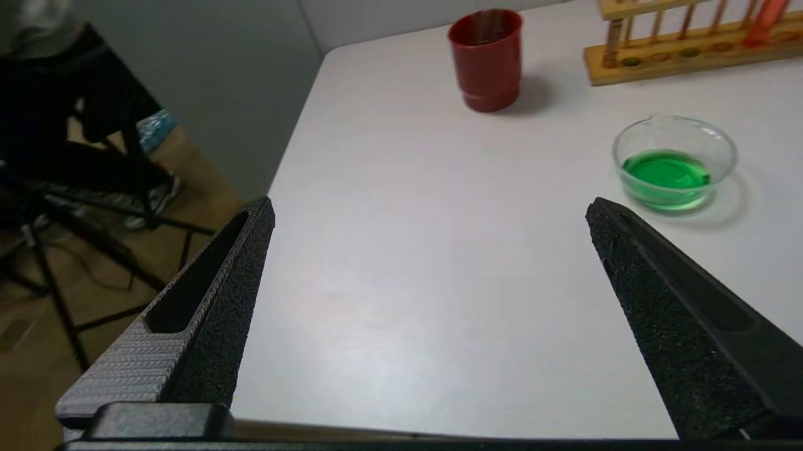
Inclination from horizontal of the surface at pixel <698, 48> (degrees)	2
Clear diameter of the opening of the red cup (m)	0.075
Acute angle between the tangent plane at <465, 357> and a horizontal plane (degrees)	0
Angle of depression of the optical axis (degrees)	50
